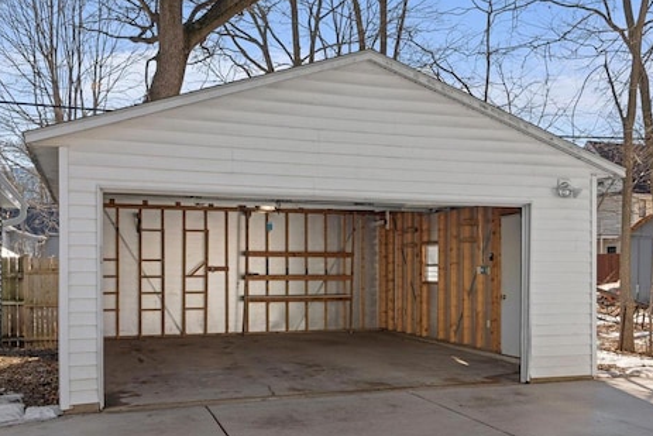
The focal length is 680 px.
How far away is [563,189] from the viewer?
8.19 metres

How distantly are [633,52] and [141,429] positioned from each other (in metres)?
9.89

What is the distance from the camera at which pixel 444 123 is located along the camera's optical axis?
780 cm

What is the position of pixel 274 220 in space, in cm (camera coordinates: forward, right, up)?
(1358, -105, -6)

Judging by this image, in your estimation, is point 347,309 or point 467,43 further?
point 467,43

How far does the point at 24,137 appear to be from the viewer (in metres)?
6.12

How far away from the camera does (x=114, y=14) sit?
15052 mm

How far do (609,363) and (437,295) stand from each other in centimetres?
307

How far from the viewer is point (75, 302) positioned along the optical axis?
631 cm

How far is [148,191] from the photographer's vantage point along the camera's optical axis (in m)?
6.69

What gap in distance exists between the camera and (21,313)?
11.7 m

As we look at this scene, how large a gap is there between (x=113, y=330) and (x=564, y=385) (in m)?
8.02

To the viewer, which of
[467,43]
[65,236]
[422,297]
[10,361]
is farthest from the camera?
[467,43]

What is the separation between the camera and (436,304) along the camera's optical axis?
11957mm

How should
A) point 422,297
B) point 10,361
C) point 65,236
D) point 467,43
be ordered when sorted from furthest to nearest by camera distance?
point 467,43
point 422,297
point 10,361
point 65,236

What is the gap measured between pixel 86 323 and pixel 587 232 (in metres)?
5.83

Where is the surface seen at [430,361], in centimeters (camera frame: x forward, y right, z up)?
(956, 147, -203)

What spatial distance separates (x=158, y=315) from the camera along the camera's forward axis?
41.6 ft

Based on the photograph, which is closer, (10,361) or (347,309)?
(10,361)

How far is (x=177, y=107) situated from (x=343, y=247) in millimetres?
7669

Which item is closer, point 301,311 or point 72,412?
point 72,412

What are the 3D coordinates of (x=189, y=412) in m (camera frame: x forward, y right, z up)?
(6.47, -1.31, -1.87)

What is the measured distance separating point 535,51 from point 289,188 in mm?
8282
